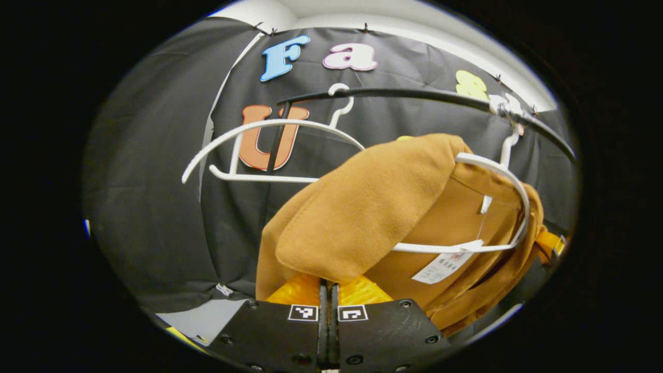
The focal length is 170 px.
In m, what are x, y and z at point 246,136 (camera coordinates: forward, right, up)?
(0.576, -0.341, 0.246)

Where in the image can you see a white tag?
(440, 265)

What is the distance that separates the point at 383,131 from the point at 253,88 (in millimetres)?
596

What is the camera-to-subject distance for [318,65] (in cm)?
49.2

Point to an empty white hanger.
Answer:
(269, 135)

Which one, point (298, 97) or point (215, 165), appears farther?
point (215, 165)

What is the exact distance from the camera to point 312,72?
0.501 metres

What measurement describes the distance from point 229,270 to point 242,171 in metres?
0.682

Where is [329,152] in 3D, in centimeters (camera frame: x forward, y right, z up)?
(53.1, -0.5, 14.0)

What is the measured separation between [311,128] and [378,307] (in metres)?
0.570

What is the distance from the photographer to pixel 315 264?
8.9 centimetres

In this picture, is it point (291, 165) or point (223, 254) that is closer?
point (291, 165)

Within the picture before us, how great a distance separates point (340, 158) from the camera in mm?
527

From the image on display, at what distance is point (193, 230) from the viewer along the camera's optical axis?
57.9 cm

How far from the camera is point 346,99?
500mm

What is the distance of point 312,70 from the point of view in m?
0.500

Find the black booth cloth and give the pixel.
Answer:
(155, 207)

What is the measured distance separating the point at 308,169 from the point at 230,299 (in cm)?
115.3

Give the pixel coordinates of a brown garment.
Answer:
[373,207]

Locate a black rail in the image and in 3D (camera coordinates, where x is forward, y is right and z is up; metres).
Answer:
(414,95), at (0.143, 0.097, 0.124)

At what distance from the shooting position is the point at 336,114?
0.230m

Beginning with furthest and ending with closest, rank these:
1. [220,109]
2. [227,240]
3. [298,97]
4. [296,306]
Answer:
[227,240] > [220,109] > [298,97] > [296,306]
